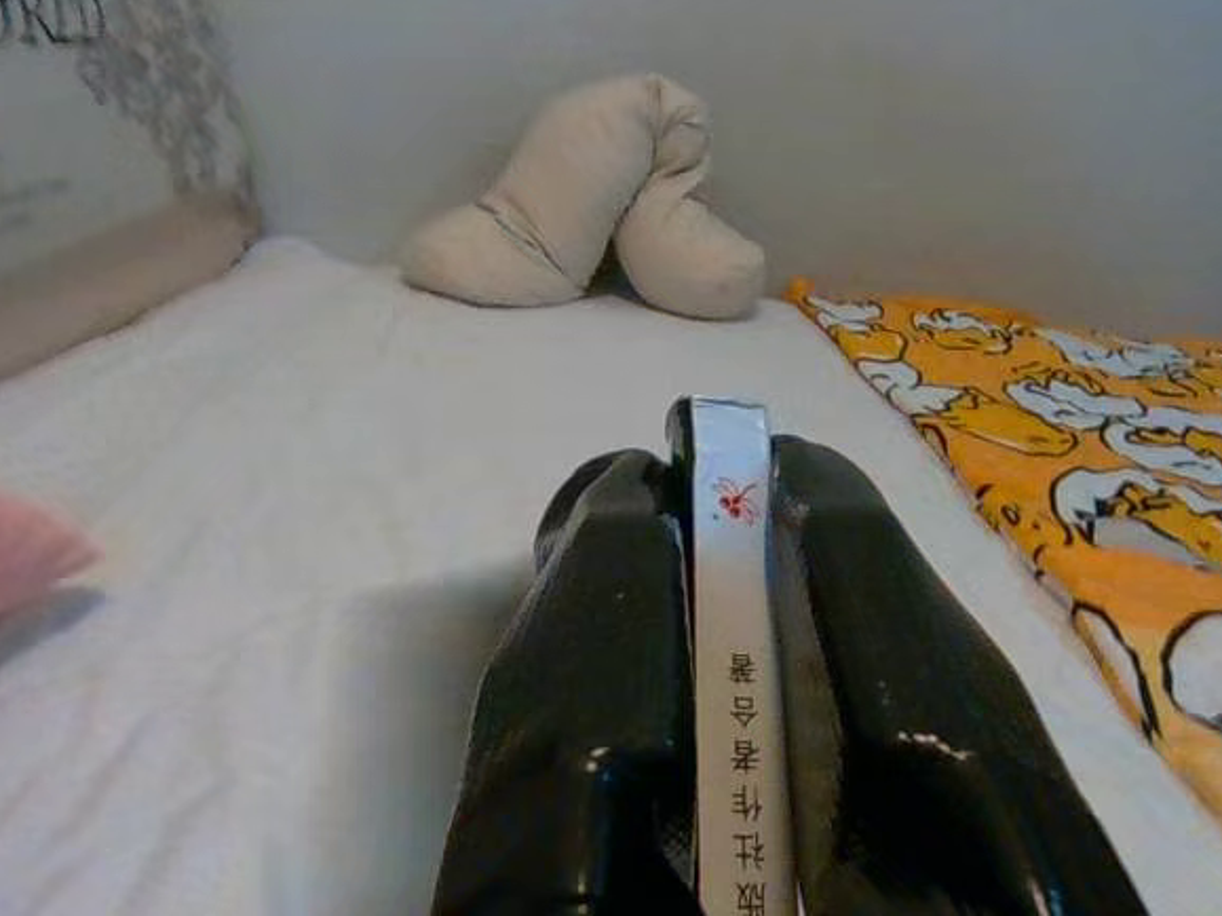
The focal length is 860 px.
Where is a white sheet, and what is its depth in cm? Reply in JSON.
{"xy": [311, 461], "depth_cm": 63.9}
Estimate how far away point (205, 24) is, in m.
1.132
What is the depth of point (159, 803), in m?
0.341
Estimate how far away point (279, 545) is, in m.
0.529
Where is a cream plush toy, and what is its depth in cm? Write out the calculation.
Position in the image: (606, 167)
Opposite edges: (579, 297), (593, 84)
Size in the image = sqrt((593 - 579)^2 + (297 - 84)^2) = 213 px
True size: about 27.6 cm
Depth = focal length * true size / size in the image = 860 * 27.6 / 213 = 111.4 cm
